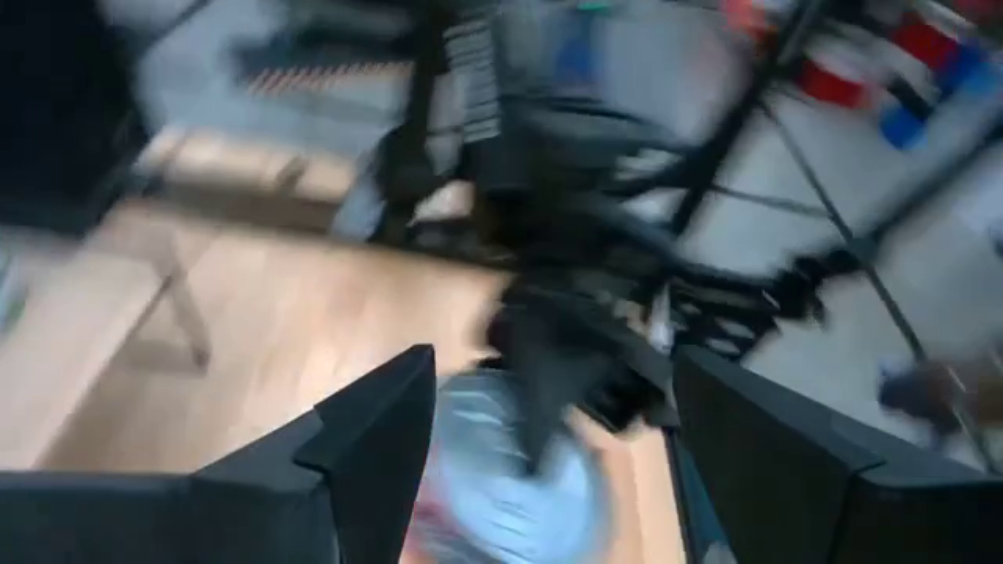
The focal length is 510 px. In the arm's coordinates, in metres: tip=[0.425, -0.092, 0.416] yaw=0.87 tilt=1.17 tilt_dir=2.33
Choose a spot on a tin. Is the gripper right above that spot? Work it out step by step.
Tin: at (496, 516)
Going straight down, the gripper lands: below the picture
Gap right in the picture ~ 0.011 m
Gap up in the picture ~ 0.010 m
Picture right, in the arm's axes = (cos(yaw), sin(yaw)) = (cos(0.87), sin(0.87)) = (0.645, 0.764)
Picture up, in the arm's axes = (-sin(yaw), cos(yaw)) = (-0.764, 0.645)
Move = gap right * picture right + gap up * picture up = 0.011 * (0.645, 0.764) + 0.010 * (-0.764, 0.645) = (-0.001, 0.015) m
New position = tip + move = (0.425, -0.092) + (-0.001, 0.015) = (0.424, -0.077) m
Length of the move = sqrt((-0.001)**2 + 0.015**2) = 0.015 m
Lined up (within 0.02 m)? 0.015 < 0.02, so yes
